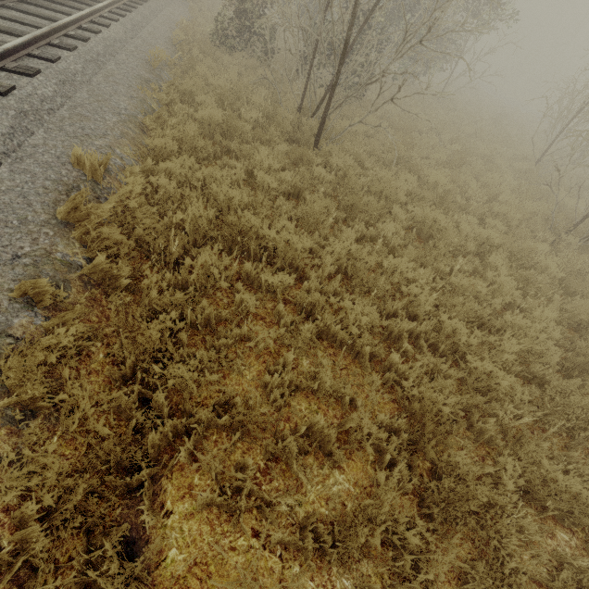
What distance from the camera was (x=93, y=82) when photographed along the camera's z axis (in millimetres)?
6007

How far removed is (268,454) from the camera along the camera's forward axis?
8.91 ft

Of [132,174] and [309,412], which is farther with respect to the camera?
[132,174]

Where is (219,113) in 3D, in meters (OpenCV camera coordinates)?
(-1.67, -4.05, 6.62)

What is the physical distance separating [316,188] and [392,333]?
344 centimetres

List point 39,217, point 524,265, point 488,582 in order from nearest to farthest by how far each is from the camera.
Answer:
1. point 488,582
2. point 39,217
3. point 524,265

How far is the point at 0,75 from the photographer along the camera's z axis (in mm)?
4851

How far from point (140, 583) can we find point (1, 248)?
3.15 metres

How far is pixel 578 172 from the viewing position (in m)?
14.8

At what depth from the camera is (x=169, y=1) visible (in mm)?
14436

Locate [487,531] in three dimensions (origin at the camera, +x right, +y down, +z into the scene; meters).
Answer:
(1.80, 2.20, 2.76)

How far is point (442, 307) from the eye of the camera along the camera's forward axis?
4344mm

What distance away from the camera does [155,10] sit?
1198cm

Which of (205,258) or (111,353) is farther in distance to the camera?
(205,258)

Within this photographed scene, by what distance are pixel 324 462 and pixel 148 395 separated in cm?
183

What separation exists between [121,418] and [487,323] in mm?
5095

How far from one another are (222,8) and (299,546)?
1608cm

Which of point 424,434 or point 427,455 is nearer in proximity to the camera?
point 427,455

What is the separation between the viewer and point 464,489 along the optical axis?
2.58 metres

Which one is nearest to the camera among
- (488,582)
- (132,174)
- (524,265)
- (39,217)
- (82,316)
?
(488,582)

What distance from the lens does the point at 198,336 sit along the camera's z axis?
3.47 metres

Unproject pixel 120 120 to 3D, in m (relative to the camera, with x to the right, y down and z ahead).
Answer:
(-3.13, -3.13, 5.35)

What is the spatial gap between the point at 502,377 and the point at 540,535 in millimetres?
1560
